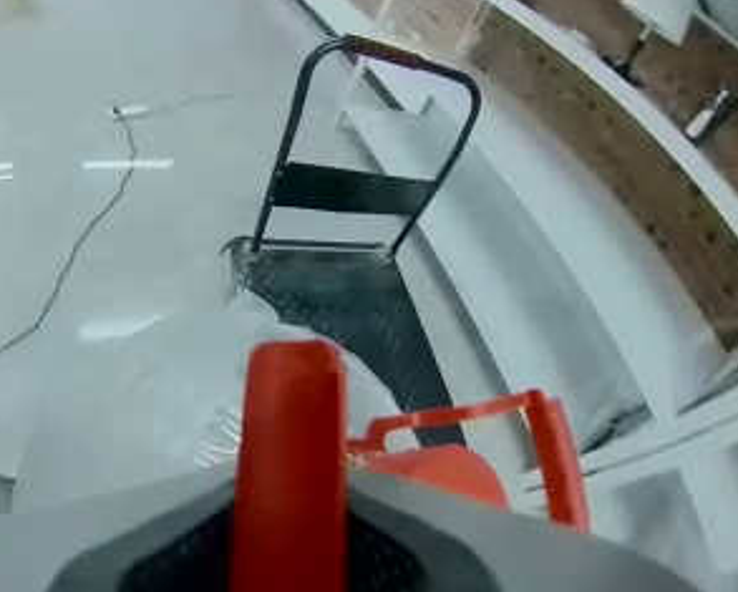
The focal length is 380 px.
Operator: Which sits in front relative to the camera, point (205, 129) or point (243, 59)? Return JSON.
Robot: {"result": "point (205, 129)"}
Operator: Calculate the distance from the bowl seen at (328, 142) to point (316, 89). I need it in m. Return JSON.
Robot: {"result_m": null}
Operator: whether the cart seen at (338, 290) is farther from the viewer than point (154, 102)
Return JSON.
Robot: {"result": false}
